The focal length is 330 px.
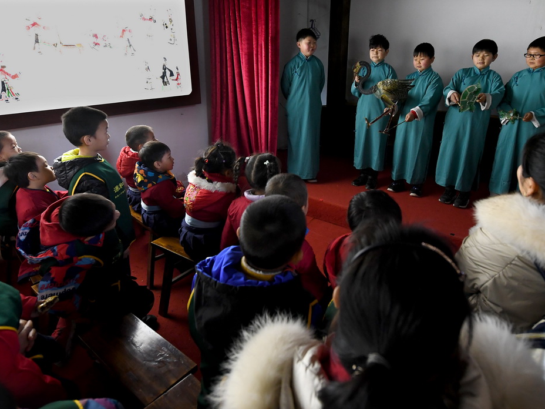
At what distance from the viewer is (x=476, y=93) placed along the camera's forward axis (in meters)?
2.39

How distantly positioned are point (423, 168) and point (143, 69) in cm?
245

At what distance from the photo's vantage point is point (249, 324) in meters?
0.86

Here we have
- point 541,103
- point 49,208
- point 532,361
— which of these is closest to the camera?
point 532,361

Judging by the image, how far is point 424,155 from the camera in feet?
9.10

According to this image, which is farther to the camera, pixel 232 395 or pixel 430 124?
pixel 430 124

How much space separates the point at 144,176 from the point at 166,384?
4.06ft

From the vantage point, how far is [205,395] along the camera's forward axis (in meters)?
0.94

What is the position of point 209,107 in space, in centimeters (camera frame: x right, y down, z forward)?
(-62, -97, 334)

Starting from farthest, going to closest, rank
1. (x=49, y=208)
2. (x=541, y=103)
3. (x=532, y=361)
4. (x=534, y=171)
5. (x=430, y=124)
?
(x=430, y=124) → (x=541, y=103) → (x=49, y=208) → (x=534, y=171) → (x=532, y=361)

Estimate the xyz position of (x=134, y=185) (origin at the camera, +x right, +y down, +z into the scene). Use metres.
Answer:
(-0.97, -0.13, 2.36)

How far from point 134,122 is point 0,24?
3.16 ft

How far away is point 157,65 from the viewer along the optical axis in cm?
279

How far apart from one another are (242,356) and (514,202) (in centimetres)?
70

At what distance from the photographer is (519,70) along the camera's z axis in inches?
110

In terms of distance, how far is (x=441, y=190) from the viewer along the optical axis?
2.98m

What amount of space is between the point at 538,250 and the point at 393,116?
90.6 inches

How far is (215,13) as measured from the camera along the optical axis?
295cm

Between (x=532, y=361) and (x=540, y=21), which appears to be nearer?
(x=532, y=361)

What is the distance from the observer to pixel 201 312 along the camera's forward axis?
0.91m

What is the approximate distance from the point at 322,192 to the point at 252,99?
1.06m

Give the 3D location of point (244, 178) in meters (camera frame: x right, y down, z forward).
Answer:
(-0.17, -0.16, 2.04)

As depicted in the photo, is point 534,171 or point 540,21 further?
point 540,21
